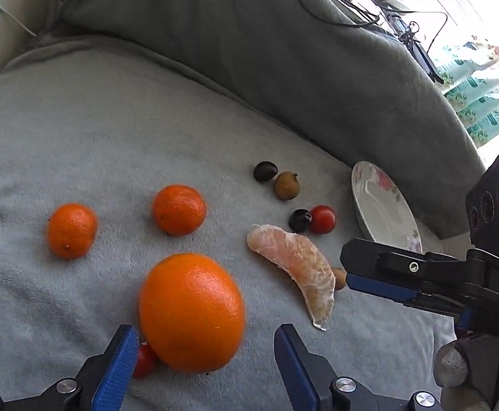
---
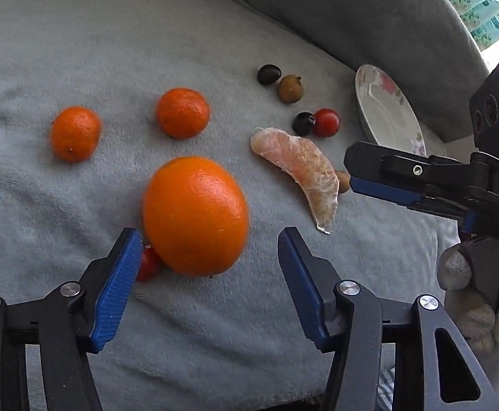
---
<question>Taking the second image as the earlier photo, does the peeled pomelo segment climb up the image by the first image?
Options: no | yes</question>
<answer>no</answer>
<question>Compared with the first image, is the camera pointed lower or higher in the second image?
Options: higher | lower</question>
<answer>lower</answer>
